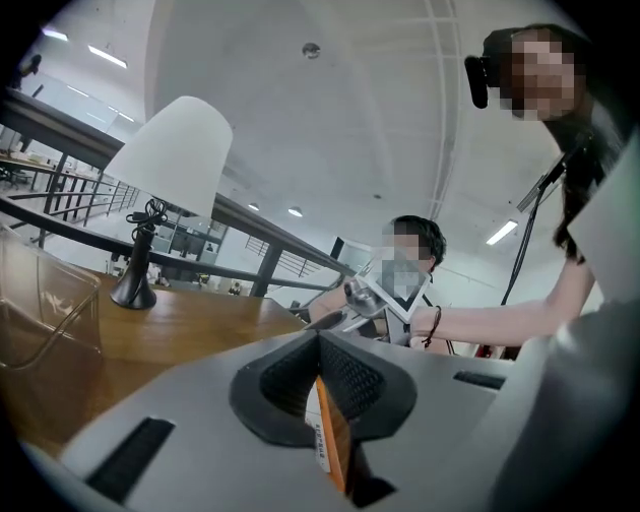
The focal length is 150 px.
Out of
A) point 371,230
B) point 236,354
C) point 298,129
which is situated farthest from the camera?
point 371,230

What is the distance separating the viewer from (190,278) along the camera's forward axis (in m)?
5.337

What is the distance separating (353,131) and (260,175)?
341.6cm

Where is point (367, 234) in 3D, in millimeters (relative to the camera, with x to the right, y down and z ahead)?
(1612, -749, 5105)

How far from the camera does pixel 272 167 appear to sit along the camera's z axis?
3999mm

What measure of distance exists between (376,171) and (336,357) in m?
3.741

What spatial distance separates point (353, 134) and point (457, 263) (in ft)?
14.094

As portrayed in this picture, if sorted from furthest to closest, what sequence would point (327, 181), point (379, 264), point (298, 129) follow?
point (327, 181)
point (298, 129)
point (379, 264)

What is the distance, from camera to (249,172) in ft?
14.769

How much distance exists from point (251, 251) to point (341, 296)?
6105 mm

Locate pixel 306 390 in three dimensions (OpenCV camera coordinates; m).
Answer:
(-0.009, 0.094, 0.087)

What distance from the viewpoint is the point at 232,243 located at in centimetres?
610.6

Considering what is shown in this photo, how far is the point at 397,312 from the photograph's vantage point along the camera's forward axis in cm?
15.1

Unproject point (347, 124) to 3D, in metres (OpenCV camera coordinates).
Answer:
(0.492, -2.318, 2.200)

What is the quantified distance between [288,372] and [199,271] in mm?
520

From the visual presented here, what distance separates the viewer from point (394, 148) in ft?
7.649

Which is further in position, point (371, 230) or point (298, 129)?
point (371, 230)

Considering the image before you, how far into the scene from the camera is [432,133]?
1.708 meters

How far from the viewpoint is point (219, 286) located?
5.956 meters

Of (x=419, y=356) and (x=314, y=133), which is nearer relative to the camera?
(x=419, y=356)

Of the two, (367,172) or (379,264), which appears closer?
(379,264)

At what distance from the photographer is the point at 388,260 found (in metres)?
0.171

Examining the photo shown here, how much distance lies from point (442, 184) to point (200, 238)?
26.699 ft
